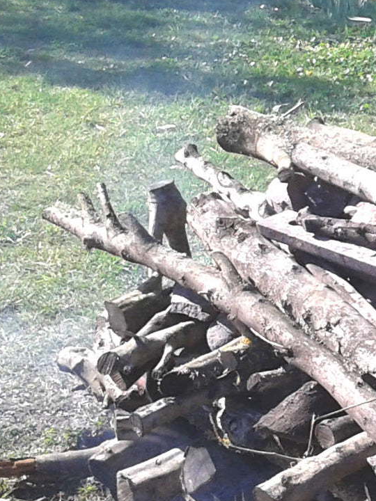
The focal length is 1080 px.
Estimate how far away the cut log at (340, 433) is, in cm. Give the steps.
Edges: (315, 440), (355, 422)
Physical size ≈ 13.9 cm
Apparent size = √((355 − 315)² + (440 − 422)²) = 44 px
Distance = focal length × physical size / apparent size = 1080 × 13.9 / 44 = 341.2 cm
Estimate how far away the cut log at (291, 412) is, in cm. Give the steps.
Edges: (315, 382), (267, 439)
Physical size ≈ 24.0 cm
Apparent size = √((315 − 267)² + (439 − 382)²) = 75 px
Distance = focal length × physical size / apparent size = 1080 × 24.0 / 75 = 345.6 cm
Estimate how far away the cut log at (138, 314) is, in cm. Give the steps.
Edges: (106, 323), (169, 299)
Physical size ≈ 27.3 cm
Apparent size = √((169 − 106)² + (323 − 299)²) = 67 px
Distance = focal length × physical size / apparent size = 1080 × 27.3 / 67 = 440.1 cm
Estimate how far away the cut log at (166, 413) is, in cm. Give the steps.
Edges: (132, 426), (208, 392)
Physical size ≈ 29.1 cm
Apparent size = √((208 − 132)² + (426 − 392)²) = 83 px
Distance = focal length × physical size / apparent size = 1080 × 29.1 / 83 = 378.7 cm
